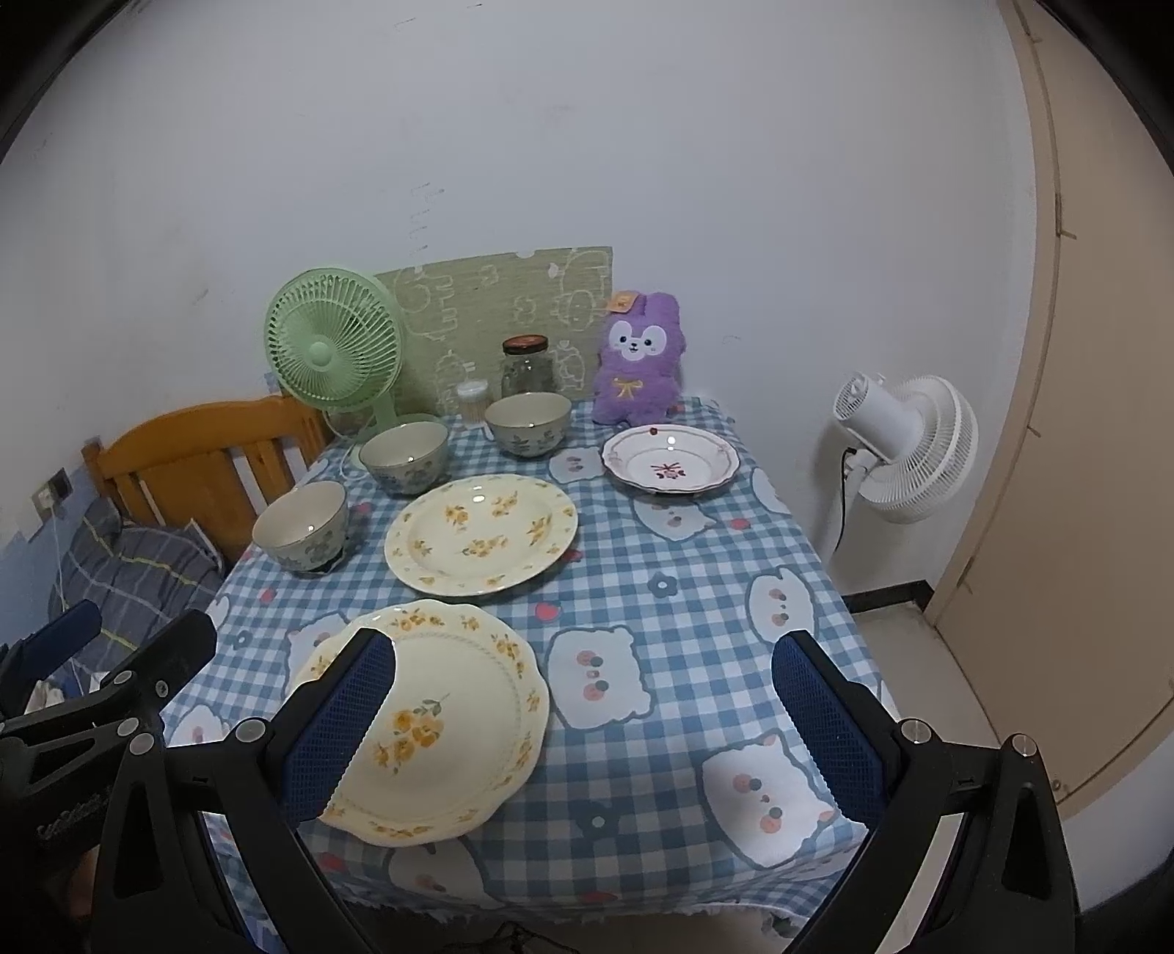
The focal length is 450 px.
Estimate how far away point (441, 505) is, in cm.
51.8
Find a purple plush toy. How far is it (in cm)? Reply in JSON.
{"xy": [637, 389], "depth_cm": 66.9}
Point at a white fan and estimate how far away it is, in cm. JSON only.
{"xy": [915, 428], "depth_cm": 62.5}
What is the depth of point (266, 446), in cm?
77.4
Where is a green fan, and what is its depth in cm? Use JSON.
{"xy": [332, 323], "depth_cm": 47.6}
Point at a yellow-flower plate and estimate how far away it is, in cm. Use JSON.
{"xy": [454, 740], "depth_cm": 29.3}
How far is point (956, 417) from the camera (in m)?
0.551
